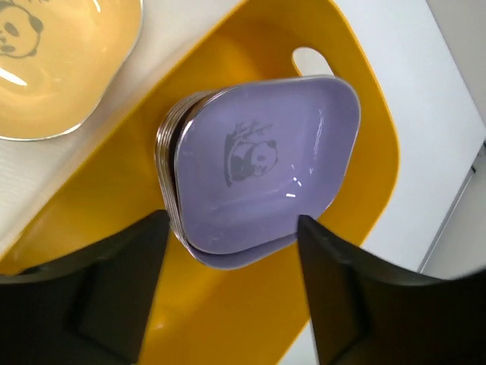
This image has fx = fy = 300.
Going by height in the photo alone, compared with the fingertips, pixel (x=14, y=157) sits higher.
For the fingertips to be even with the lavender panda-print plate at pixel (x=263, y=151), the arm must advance 100 millimetres.
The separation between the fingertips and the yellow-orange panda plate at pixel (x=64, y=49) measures 174 millimetres.
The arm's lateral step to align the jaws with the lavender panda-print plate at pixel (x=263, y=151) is 23 millimetres to the right.
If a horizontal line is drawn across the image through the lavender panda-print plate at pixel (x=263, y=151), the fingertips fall below it.
